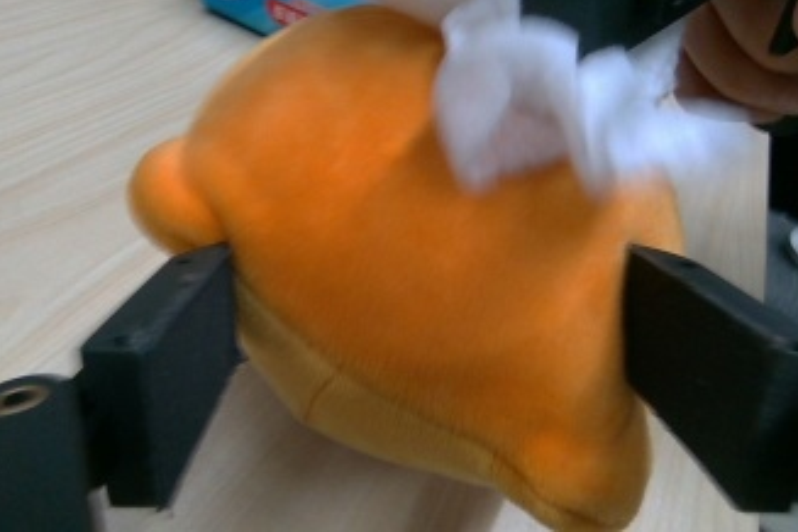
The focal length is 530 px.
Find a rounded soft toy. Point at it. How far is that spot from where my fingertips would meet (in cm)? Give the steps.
Where the fingertips would meet: pixel (423, 274), depth ≈ 11.4 cm
Rounded soft toy: pixel (430, 291), depth ≈ 9.7 cm
Forward = object depth - fingertip depth = 9.7 - 11.4 = -1.7 cm
Right of the fingertips ≈ 0.0 cm
Down from the fingertips ≈ 0.2 cm
Straight-line distance = sqrt(forward^2 + right^2 + down^2) = sqrt((-1.7)^2 + 0.0^2 + 0.2^2) = 1.7 cm
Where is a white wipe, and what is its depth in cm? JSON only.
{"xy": [538, 106], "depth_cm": 8.9}
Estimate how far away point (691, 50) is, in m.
0.163
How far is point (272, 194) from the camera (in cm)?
9.7
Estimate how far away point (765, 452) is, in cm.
6.5
